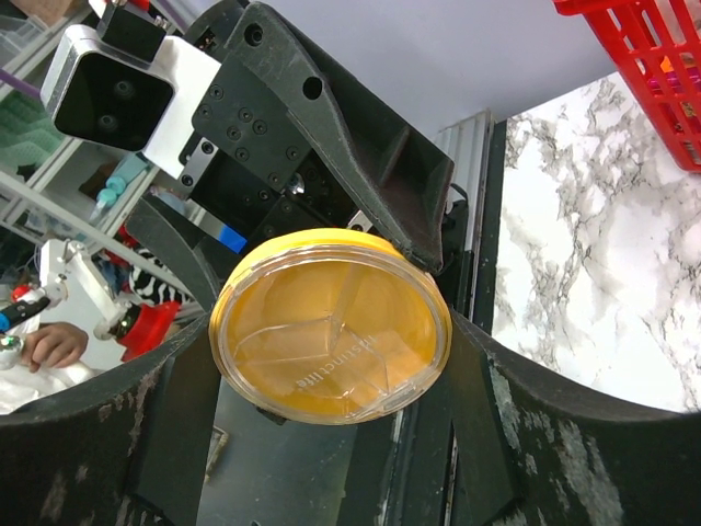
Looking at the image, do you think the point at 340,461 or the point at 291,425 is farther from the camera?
the point at 291,425

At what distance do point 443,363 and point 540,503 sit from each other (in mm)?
66

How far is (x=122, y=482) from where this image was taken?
7.6 cm

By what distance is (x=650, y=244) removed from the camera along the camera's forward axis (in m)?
0.405

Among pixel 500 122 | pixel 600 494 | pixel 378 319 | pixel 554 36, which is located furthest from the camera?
pixel 500 122

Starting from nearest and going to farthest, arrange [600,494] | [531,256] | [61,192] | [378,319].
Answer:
1. [600,494]
2. [378,319]
3. [531,256]
4. [61,192]

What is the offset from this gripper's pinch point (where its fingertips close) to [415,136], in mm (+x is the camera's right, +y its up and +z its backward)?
(32, 73, -28)

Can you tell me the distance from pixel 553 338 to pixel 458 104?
436 mm

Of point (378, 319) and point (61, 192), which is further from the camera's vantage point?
point (61, 192)

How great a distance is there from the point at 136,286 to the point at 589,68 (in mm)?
1881

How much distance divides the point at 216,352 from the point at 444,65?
2.099 feet

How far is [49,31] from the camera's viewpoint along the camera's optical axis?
5.870 ft

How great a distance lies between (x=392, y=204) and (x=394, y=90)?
2.101 ft

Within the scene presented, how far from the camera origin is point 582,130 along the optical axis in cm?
54.2

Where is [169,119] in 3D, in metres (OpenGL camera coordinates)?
(-0.088, 0.070, -0.205)

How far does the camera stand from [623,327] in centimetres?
38.1

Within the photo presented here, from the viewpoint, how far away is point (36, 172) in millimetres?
1635

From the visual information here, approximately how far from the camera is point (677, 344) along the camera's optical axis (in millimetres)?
346

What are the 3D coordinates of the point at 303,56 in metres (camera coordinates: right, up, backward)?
(-0.018, 0.076, -0.155)

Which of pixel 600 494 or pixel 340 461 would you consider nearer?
pixel 600 494

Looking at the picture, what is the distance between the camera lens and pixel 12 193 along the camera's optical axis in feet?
5.509

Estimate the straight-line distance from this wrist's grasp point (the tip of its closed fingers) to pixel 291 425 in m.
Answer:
0.493

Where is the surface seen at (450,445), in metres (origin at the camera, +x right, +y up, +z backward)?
(0.098, -0.182, -0.433)

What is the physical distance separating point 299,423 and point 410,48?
0.565 meters

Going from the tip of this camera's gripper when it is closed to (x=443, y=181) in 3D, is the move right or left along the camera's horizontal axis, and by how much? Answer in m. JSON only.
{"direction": "right", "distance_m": 0.041}

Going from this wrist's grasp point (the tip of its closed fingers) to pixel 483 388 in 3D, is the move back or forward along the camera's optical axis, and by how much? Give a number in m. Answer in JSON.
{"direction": "back", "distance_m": 0.050}

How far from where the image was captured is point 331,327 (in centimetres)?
14.1
